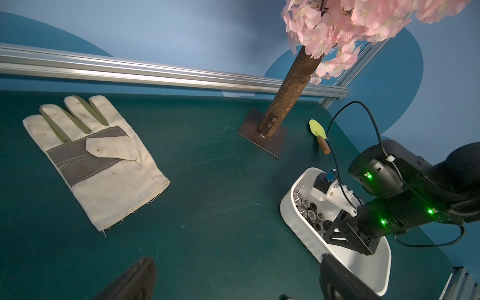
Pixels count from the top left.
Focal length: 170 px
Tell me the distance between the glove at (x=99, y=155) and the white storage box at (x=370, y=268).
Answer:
58.5 cm
